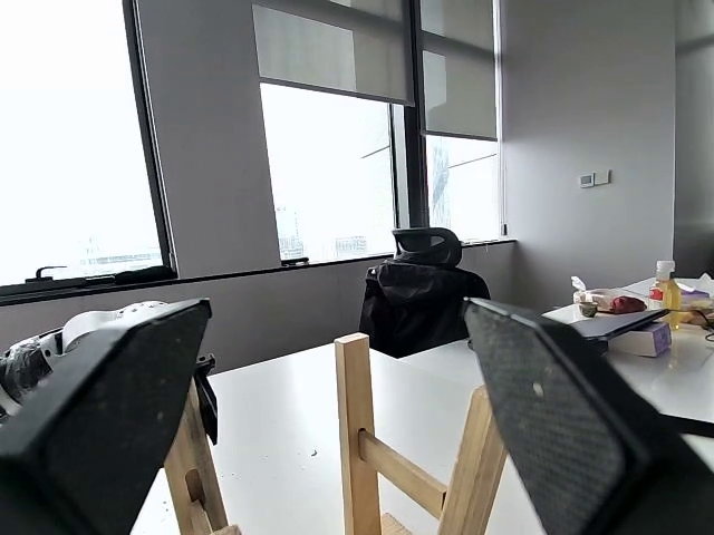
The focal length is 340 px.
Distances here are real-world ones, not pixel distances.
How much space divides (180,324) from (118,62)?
1757 millimetres

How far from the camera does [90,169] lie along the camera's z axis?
4.323 feet

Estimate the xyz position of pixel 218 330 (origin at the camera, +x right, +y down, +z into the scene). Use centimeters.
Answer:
(-54.7, 18.2, 145.8)

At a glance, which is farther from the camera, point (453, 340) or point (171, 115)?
point (171, 115)

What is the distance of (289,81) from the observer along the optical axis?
1.659 meters

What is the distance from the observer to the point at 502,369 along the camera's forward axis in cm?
8.0

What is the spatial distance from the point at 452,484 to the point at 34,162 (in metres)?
1.692

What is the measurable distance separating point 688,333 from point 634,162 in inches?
55.72

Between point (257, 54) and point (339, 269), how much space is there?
1.067 metres

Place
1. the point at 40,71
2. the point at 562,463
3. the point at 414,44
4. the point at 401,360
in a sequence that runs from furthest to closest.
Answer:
the point at 414,44, the point at 40,71, the point at 401,360, the point at 562,463

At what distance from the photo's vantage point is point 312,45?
1.703 metres

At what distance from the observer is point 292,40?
164.7 centimetres

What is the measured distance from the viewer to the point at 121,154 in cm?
135.8

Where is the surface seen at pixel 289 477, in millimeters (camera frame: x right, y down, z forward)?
(-81, 277, 497)

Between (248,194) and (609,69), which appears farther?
(609,69)

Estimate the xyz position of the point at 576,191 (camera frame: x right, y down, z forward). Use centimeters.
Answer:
(143.0, -60.2, 210.0)

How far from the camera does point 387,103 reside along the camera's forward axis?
1.987m

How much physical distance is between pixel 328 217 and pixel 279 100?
0.626m

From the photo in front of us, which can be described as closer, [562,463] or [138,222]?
[562,463]

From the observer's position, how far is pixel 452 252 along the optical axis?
110.9 centimetres

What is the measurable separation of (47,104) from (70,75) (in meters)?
0.142

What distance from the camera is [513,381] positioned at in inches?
2.99

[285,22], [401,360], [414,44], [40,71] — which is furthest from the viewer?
[414,44]
